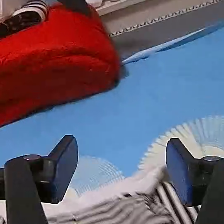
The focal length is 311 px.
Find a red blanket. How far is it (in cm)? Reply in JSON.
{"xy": [34, 66], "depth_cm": 88.3}
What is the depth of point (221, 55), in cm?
89.1
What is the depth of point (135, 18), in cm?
138.4
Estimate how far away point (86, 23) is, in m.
1.037
